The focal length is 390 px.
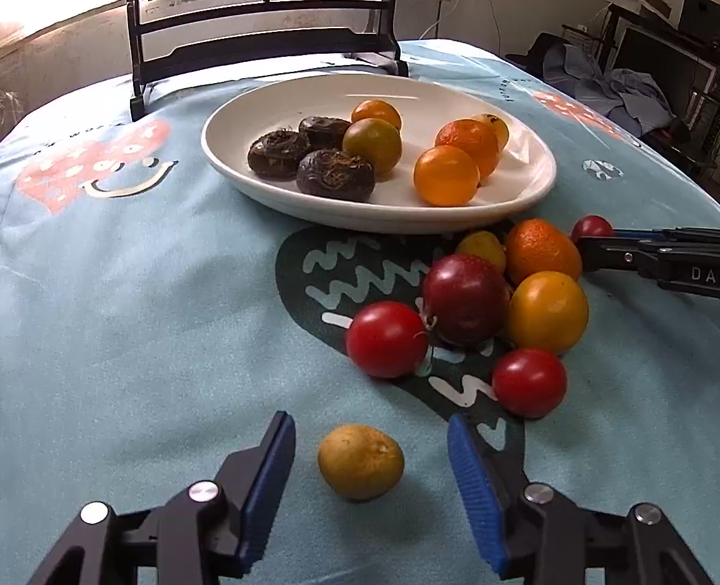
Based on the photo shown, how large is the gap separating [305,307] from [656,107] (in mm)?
1304

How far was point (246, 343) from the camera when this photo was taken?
15.9cm

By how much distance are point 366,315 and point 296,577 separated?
3.89 inches

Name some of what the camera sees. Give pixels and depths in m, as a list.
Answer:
- smaller orange fruit [547,312]: 0.147 m
- small tan-yellow fruit [361,461]: 0.109 m
- dark red plum [464,299]: 0.149 m
- worktop [77,324]: 0.153 m

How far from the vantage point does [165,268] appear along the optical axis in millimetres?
181

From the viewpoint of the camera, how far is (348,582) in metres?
0.097

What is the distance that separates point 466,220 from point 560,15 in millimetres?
1604

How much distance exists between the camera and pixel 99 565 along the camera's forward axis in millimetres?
44

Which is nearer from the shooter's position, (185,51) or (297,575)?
(297,575)

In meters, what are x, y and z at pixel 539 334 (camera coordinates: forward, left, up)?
(0.148, -0.075, -0.016)

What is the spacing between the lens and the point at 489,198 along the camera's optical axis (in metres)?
0.242

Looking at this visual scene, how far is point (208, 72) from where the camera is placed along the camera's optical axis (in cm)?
45.8

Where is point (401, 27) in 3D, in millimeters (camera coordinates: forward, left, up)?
(993, -122, 834)

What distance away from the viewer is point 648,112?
0.817 meters

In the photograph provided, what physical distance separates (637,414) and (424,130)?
0.903ft

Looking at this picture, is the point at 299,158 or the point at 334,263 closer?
the point at 334,263

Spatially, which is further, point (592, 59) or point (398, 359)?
point (592, 59)

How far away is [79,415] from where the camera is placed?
4.87 inches
